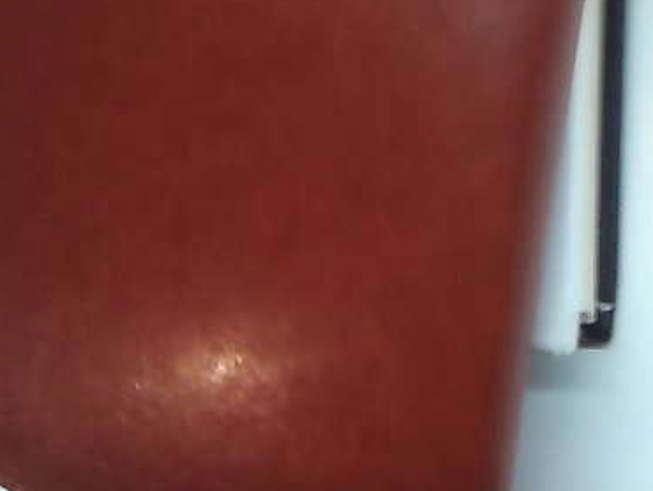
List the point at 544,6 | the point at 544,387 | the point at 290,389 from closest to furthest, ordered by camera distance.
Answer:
the point at 544,6, the point at 290,389, the point at 544,387

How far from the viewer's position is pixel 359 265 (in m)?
0.122

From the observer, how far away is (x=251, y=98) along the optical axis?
0.416 feet

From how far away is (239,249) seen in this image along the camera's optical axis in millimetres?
134

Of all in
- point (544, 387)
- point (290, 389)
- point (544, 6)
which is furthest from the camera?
point (544, 387)

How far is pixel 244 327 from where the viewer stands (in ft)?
0.439

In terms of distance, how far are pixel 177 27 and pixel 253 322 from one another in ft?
0.164

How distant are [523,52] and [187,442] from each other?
0.284ft

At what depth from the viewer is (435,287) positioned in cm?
11.7

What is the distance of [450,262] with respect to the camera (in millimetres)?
115

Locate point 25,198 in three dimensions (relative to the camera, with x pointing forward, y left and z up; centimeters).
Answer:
(16.3, 5.9, 0.9)

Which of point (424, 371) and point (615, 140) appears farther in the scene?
point (615, 140)

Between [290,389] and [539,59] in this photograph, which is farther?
[290,389]

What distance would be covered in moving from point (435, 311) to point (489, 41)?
1.54 inches

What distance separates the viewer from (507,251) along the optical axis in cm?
11.2

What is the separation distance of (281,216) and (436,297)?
29 mm

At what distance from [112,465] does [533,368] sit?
83mm

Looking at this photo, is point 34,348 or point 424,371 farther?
point 34,348

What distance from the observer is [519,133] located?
0.111 m

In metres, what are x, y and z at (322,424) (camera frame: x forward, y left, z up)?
(0.127, 0.001, -0.028)

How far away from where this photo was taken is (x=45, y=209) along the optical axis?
160 mm

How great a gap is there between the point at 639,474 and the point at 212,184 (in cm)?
9.4

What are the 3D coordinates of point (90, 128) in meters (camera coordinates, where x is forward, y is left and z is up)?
(0.150, 0.043, 0.021)
